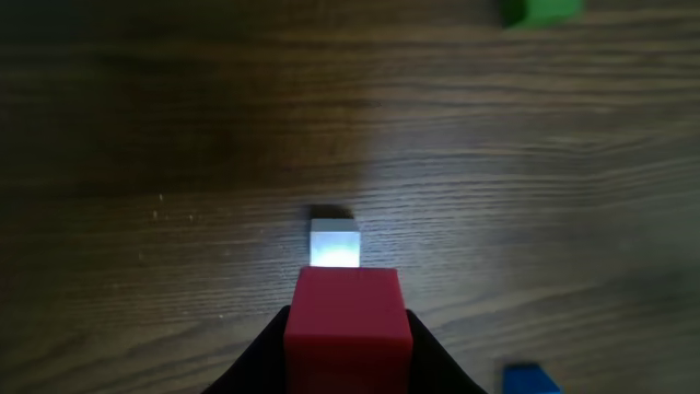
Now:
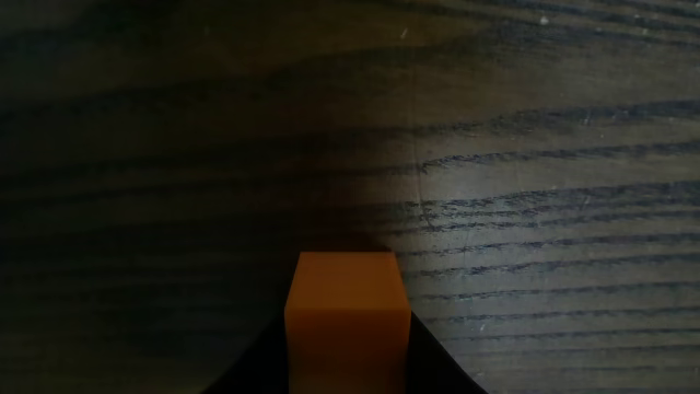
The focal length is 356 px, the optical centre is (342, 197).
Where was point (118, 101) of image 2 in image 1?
[68, 371]
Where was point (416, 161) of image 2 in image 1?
[189, 369]
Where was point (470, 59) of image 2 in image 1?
[197, 332]
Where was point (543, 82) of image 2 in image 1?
[229, 333]
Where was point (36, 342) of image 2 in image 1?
out of view
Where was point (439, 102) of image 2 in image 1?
[190, 348]
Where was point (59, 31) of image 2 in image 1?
[42, 353]
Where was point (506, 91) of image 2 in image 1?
[216, 339]
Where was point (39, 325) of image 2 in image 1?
out of view
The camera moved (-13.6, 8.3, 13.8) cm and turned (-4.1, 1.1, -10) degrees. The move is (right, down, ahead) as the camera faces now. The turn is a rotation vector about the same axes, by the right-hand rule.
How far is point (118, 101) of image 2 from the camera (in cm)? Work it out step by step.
Same point in image 1: (68, 371)
Lens distortion: small
Corrected for the turn = (68, 371) rotated by (4.1, -1.1, 10) degrees = (41, 294)
Disparity in y = 294 − 101 = 193 px
Pixels from centre = 294 − 197 = 97 px
Depth = (focal length × move down − pixels from centre × move ahead) ÷ disparity = (356 × 8.3 − 97 × 13.8) ÷ 193 = (2954.8 − 1338.6) ÷ 193 = 1616.2 ÷ 193 = 8.4 cm
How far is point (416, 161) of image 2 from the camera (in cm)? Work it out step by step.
Same point in image 1: (189, 369)
Lens distortion: small
Corrected for the turn = (189, 369) rotated by (4.1, -1.1, 10) degrees = (160, 311)
Disparity in x = 160 − 416 = -256 px
Pixels from centre = 160 − 342 = -182 px
Depth = (focal length × move right − pixels from centre × move ahead) ÷ disparity = (356 × (-13.6) − (-182) × 13.8) ÷ (-256) = (-4841.6 − (-2511.6)) ÷ (-256) = -2330 ÷ (-256) = 9.1 cm
